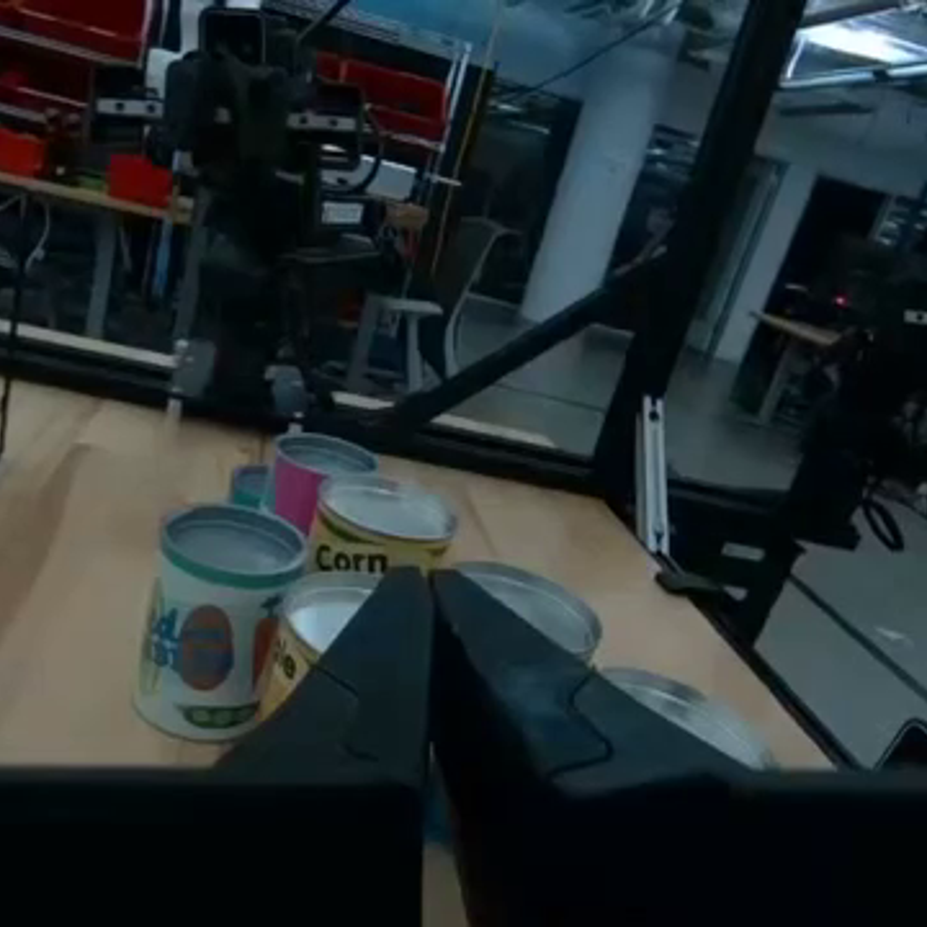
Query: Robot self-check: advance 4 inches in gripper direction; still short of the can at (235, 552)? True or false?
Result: True.
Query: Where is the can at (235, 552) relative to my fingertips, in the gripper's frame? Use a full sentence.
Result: The hand-frame displacement from the fingertips to the can at (235, 552) is 65 millimeters left, 97 millimeters down and 222 millimeters forward.
